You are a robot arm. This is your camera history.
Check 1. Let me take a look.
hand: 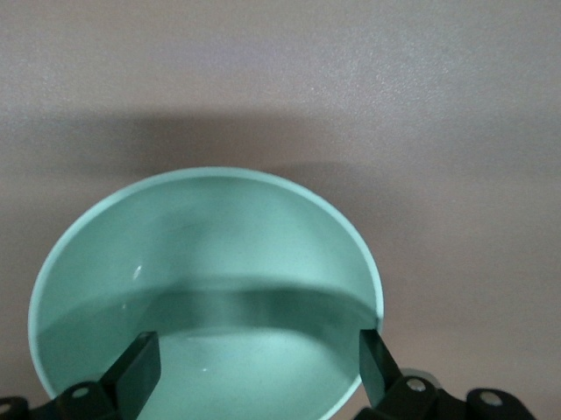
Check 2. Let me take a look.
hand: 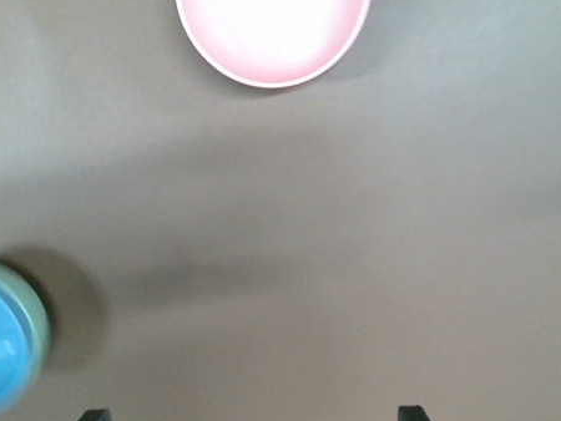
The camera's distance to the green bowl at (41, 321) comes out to 45 cm.
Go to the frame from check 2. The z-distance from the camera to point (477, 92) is 38 cm.
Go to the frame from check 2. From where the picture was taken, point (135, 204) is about 43 cm away.
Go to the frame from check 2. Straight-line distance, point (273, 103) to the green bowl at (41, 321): 29 cm.
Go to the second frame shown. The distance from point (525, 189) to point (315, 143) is 18 cm.
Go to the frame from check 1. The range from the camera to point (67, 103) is 16 cm.
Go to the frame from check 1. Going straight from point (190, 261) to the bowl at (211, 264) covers 1 cm.
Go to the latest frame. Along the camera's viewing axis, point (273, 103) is 40 cm out.
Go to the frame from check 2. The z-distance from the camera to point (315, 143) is 40 cm.
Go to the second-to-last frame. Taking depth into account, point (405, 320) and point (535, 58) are 14 cm apart.
